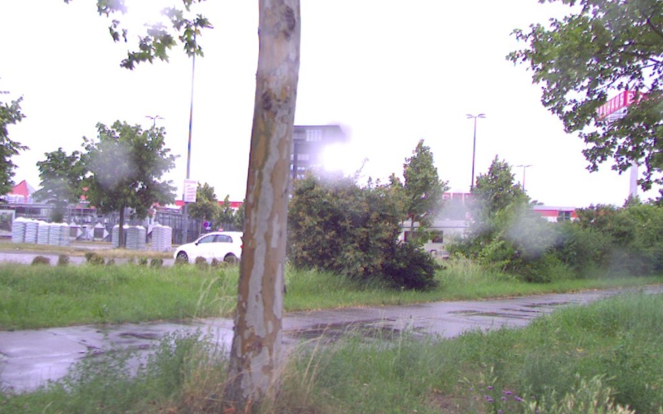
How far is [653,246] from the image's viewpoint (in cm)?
3117

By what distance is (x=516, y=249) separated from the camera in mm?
23549

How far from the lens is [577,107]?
57.2ft

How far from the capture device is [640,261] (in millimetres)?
31498

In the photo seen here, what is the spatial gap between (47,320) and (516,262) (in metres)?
17.9

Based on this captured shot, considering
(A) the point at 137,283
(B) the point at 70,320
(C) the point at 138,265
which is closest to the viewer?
(B) the point at 70,320

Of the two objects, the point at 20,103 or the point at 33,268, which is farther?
the point at 20,103

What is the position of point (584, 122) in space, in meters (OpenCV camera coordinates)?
(6.05, -1.95, 17.22)

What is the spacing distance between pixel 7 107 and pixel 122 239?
19145 mm

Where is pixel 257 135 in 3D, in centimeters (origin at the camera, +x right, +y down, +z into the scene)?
(-48, -44, 418)

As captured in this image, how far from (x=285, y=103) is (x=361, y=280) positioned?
519 inches

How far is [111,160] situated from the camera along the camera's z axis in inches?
1350

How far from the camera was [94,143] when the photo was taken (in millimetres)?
35937

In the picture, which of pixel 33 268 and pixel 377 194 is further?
pixel 377 194

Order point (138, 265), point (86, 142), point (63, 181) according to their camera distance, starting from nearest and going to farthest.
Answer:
point (138, 265), point (86, 142), point (63, 181)

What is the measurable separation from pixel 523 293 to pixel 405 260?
4456 millimetres

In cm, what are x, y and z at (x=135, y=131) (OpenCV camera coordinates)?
(-1096, -406, 3565)

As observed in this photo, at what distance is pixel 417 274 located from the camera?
18.2 m

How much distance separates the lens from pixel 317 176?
1800cm

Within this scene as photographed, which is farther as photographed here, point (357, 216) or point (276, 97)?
point (357, 216)

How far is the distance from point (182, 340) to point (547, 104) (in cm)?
1112

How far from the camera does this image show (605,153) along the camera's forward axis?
18187 mm

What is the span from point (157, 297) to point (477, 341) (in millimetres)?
5995
